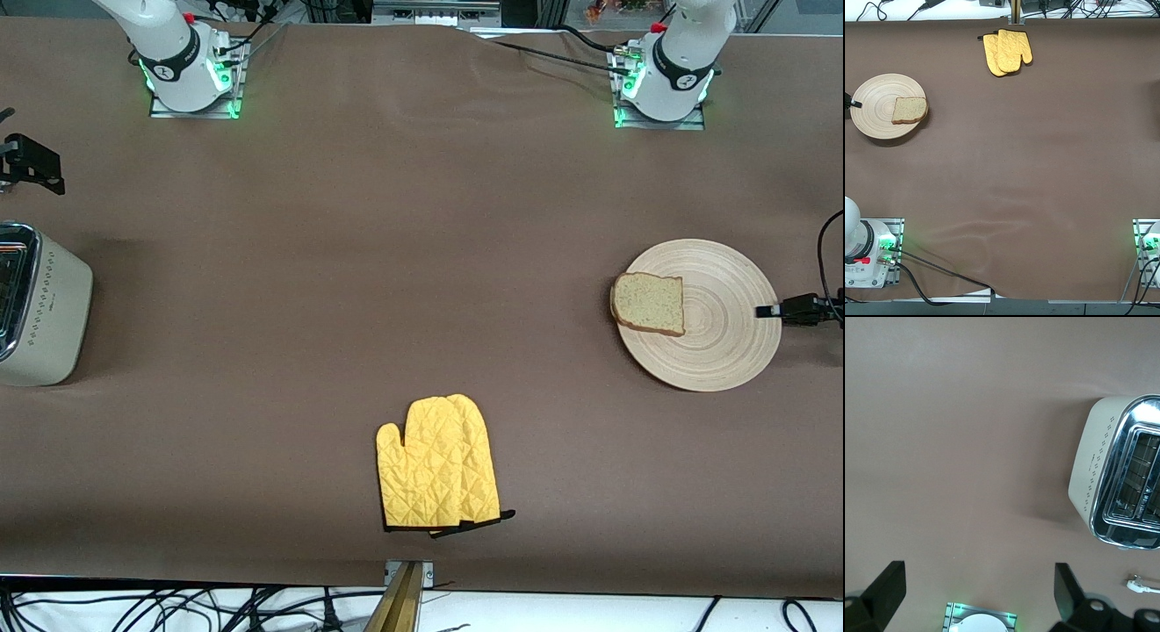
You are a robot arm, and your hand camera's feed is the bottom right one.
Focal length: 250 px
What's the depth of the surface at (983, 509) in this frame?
about 61.0 centimeters

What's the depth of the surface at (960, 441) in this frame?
about 56.7 centimeters

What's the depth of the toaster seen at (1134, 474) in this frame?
about 43.2 centimeters

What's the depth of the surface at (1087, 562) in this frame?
about 64.6 centimeters

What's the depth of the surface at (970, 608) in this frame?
about 69.0 centimeters

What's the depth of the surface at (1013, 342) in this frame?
about 51.2 centimeters

